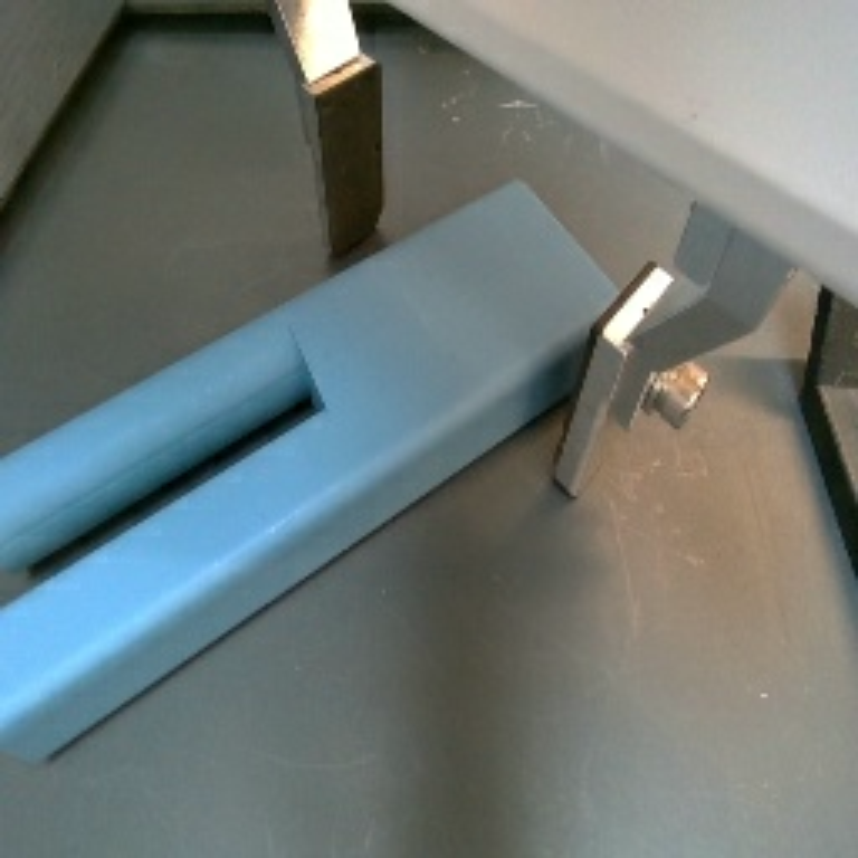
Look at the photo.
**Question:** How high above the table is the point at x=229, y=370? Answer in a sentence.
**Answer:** Measured up from the table, the point at x=229, y=370 is at 19 millimetres.

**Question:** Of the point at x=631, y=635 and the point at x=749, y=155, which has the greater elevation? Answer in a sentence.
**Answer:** The one that's higher is the point at x=749, y=155.

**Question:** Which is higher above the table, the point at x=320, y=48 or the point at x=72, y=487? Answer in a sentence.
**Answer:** Of the point at x=320, y=48 and the point at x=72, y=487, the point at x=320, y=48 is higher.

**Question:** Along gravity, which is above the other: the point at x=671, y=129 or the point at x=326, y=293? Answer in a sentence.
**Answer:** The one that's higher is the point at x=671, y=129.

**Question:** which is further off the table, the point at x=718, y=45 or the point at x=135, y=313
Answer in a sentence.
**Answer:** The one that's higher is the point at x=718, y=45.

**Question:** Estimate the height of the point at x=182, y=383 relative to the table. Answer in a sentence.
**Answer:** Measured up from the table, the point at x=182, y=383 is at 19 millimetres.

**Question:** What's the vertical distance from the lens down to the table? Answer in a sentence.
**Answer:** The lens's height over the table is 115 millimetres.

